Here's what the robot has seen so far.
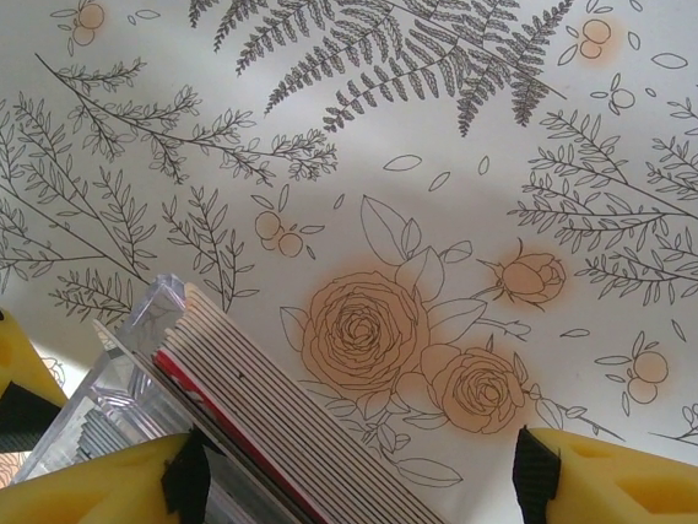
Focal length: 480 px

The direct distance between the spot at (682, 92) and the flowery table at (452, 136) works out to seven centimetres.
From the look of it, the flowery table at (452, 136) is sixteen centimetres from the camera.
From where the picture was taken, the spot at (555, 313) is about fifteen centimetres away.
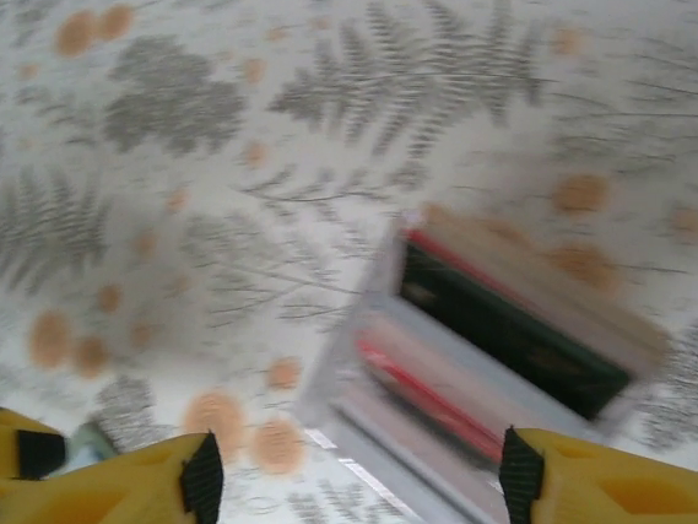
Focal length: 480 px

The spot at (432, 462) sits eighteen centimetres from the camera.
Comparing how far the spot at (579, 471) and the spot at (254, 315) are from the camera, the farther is the spot at (254, 315).
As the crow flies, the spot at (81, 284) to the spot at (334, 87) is twenty-one centimetres.
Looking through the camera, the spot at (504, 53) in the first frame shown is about sixteen centimetres away.
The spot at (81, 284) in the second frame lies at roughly thirty-three centimetres from the camera.
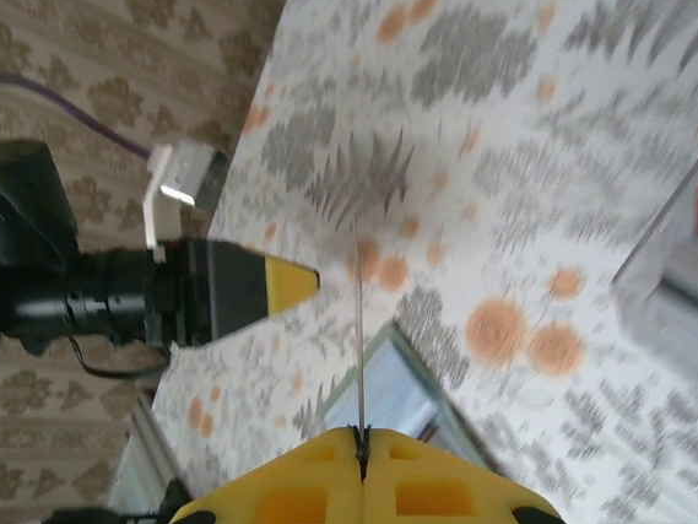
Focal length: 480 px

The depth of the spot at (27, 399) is sixty-seven centimetres.
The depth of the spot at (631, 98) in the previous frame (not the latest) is twenty-two centimetres.
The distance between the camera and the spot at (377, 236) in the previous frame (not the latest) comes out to twenty-six centimetres.
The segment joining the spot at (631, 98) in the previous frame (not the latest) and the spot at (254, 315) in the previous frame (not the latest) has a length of twenty-two centimetres.
